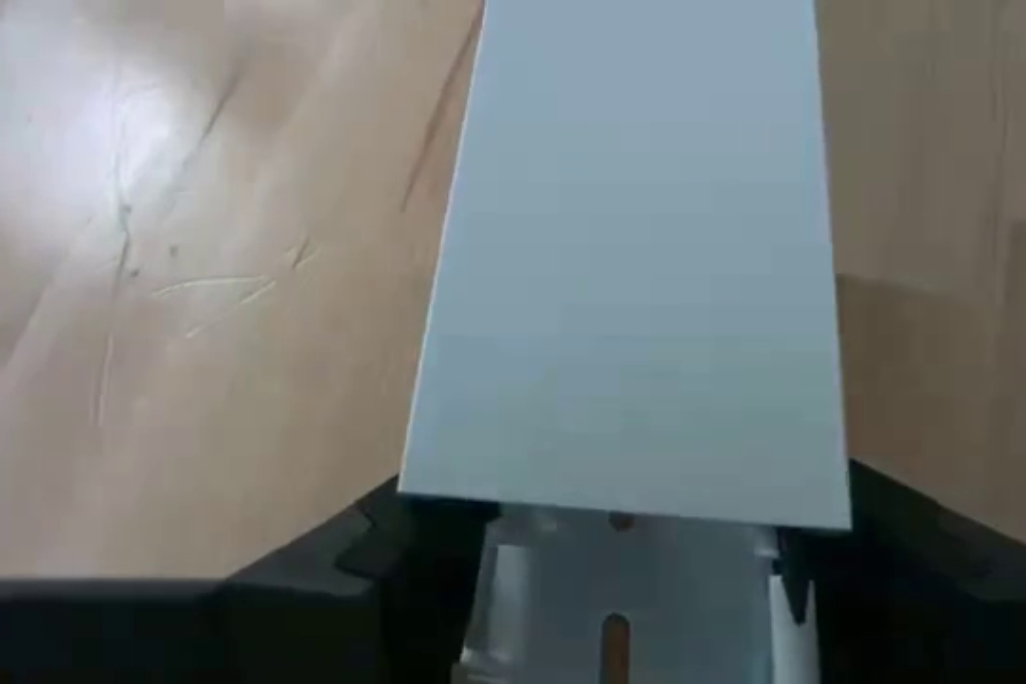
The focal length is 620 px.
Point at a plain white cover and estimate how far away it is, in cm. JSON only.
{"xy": [627, 386], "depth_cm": 7.5}
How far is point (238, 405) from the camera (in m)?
0.135
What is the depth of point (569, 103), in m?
0.089
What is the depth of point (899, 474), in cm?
11.1
